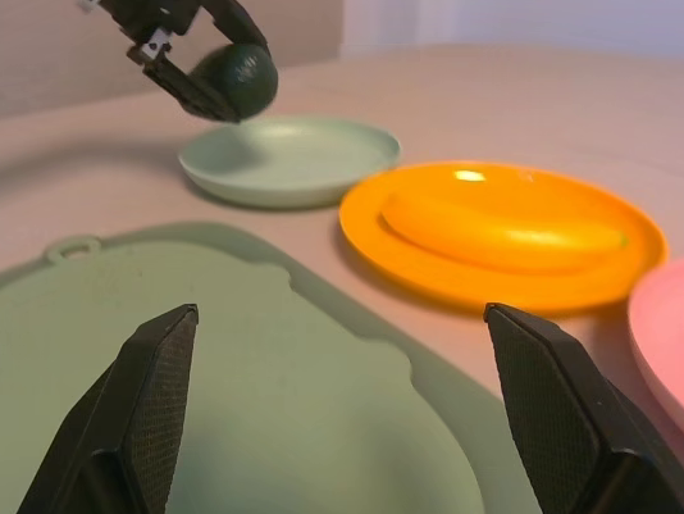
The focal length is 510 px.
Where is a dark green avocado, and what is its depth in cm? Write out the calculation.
Location: (238, 71)
Opposite edges: (215, 51), (272, 101)
Size in pixels = √((272 − 215)² + (101 − 51)²) = 76 px
Physical size ≈ 5.8 cm
Depth = focal length × physical size / size in pixels = 510 × 5.8 / 76 = 38.9 cm
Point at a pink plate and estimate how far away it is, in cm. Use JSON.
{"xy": [671, 310], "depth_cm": 26.8}
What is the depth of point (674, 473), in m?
0.07
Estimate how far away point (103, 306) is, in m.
0.31
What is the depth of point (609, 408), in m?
0.09
